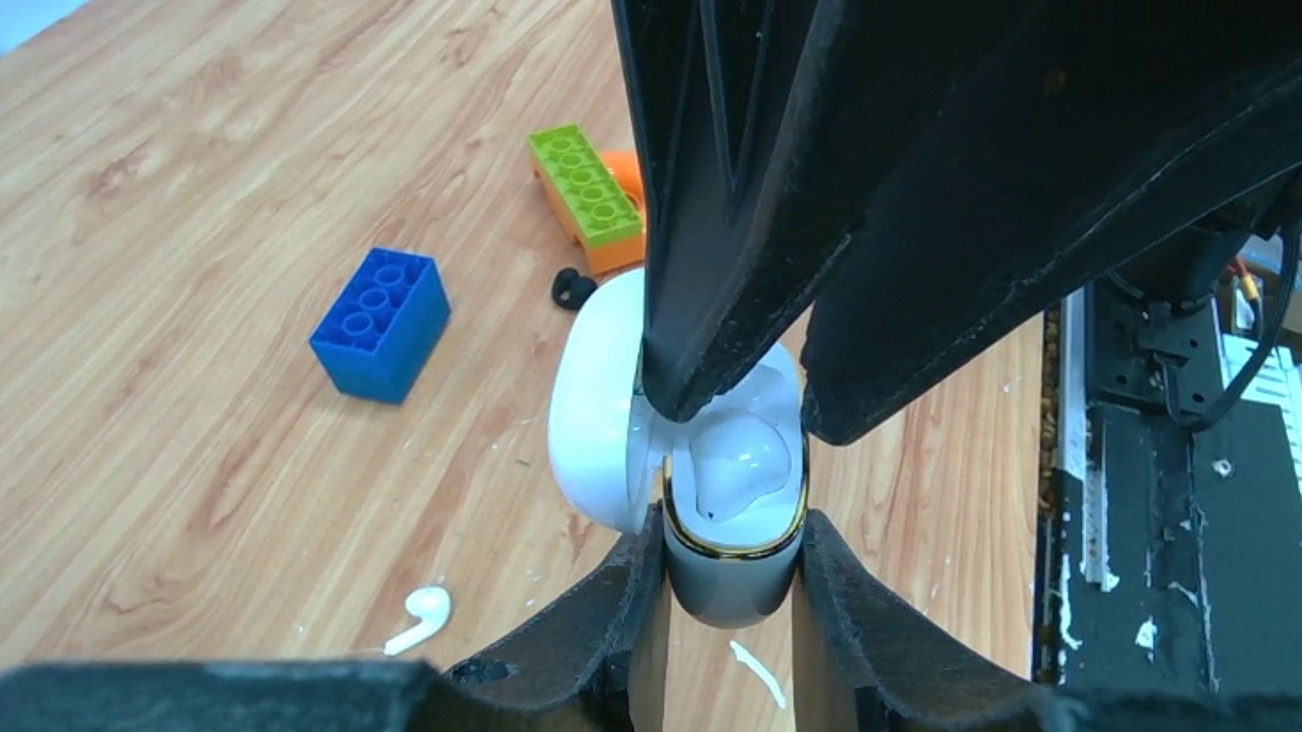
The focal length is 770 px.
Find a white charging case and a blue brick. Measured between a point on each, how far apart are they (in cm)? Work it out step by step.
White charging case: pixel (737, 587), depth ~ 11.6 cm
Blue brick: pixel (381, 323), depth ~ 35.7 cm
Difference across the image ~ 18.4 cm
Depth difference = 35.7 - 11.6 = 24.1 cm
Straight-line distance = sqrt(difference across the image**2 + depth difference**2) = sqrt(18.4**2 + 24.1**2) = 30.3 cm
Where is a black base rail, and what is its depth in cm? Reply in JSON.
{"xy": [1184, 498], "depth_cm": 36.9}
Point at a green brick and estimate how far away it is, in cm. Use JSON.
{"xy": [587, 178], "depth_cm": 43.5}
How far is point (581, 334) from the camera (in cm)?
11.6
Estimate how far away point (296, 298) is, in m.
0.408
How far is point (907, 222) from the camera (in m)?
0.103
